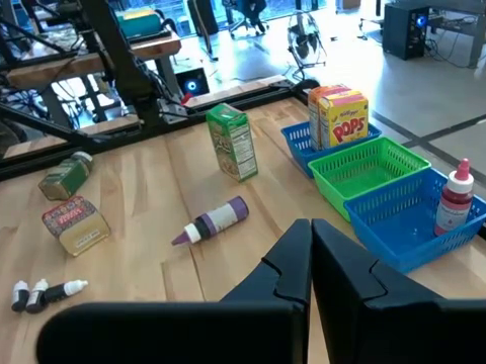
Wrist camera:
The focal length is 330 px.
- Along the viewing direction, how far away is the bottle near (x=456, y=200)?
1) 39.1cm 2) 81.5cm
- 1
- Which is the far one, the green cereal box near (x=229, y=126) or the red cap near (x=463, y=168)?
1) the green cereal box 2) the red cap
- 1
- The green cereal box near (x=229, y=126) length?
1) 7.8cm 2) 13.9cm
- 2
